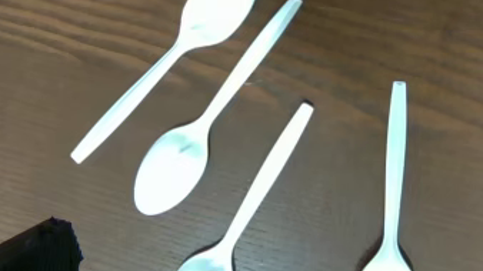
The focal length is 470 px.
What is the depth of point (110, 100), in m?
0.301
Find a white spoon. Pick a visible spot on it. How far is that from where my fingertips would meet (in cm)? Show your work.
Where the fingertips would meet: at (284, 246), depth ≈ 9.5 cm
White spoon: at (173, 166), depth ≈ 29.4 cm
Forward = object depth - fingertip depth = 29.4 - 9.5 = 19.9 cm
Right of the fingertips ≈ -7.2 cm
Down from the fingertips ≈ 1.9 cm
Distance = sqrt(forward^2 + right^2 + down^2) = sqrt(19.9^2 + (-7.2)^2 + 1.9^2) = 21.2 cm
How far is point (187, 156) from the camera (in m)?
0.294
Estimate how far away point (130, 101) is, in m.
0.301
